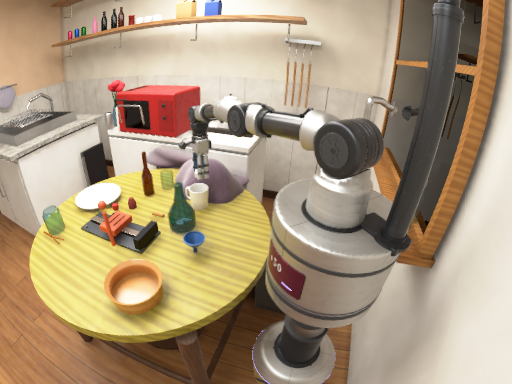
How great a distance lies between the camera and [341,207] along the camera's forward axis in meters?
0.520

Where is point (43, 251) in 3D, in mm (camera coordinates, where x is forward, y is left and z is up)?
(841, 884, -248)

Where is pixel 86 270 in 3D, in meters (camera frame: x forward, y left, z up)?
(0.805, 0.618, -0.286)

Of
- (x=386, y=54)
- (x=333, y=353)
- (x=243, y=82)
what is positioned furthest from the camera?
(x=243, y=82)

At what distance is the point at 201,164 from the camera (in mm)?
1087

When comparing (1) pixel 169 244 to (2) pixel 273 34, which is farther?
(2) pixel 273 34

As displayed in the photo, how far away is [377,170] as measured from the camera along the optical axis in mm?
1240

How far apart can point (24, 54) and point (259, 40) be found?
288.5 centimetres

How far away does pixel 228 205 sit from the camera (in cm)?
124.8

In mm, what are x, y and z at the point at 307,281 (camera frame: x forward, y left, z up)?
(546, -111, -193)

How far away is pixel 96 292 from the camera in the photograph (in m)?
0.732

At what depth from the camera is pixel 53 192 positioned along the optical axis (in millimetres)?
1839

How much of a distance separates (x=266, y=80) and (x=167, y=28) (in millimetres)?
1163

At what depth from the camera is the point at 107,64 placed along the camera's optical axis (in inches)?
100.72

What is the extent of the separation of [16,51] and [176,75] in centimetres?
217.9

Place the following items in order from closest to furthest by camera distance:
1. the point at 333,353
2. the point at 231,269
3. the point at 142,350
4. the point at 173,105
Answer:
the point at 231,269
the point at 333,353
the point at 142,350
the point at 173,105

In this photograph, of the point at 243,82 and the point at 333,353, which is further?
the point at 243,82

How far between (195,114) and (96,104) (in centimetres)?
275.3

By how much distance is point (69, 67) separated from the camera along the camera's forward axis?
2715 millimetres

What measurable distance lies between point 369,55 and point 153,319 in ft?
7.506

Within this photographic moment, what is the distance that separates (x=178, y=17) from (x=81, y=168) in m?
1.611

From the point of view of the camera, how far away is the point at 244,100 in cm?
237.0

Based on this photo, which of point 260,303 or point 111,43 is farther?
point 111,43
